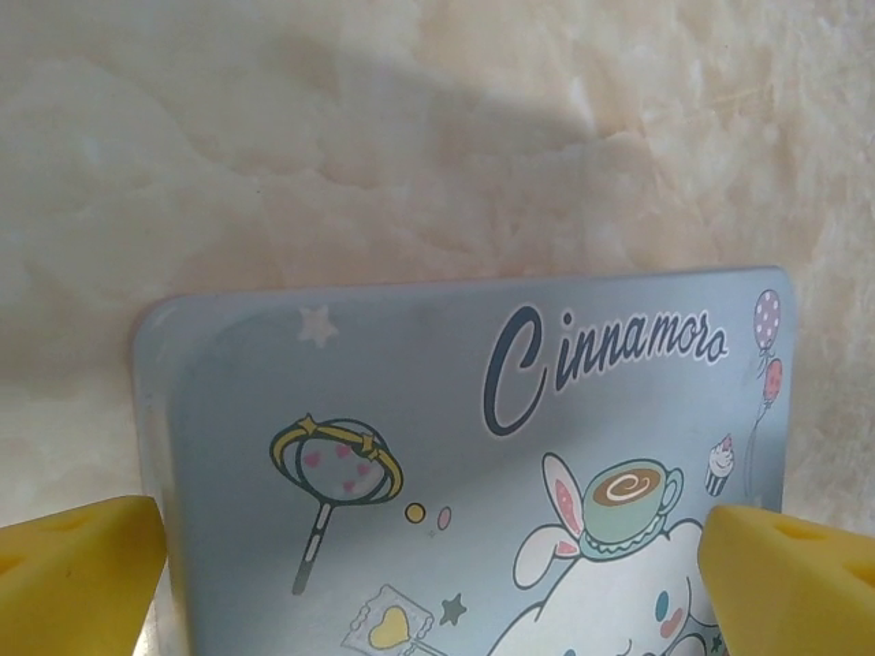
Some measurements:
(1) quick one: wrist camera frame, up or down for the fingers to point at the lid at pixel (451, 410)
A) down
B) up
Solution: B
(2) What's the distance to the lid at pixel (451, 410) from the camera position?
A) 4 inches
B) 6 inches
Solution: A
